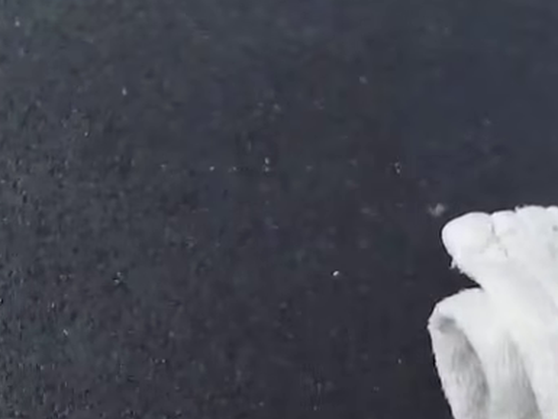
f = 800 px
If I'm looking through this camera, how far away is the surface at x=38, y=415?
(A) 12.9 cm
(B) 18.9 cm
B
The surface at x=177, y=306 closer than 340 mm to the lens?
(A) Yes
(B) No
A
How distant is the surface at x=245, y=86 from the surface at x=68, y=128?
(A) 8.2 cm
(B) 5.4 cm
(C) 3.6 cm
B
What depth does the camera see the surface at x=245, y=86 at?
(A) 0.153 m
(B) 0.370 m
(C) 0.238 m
C
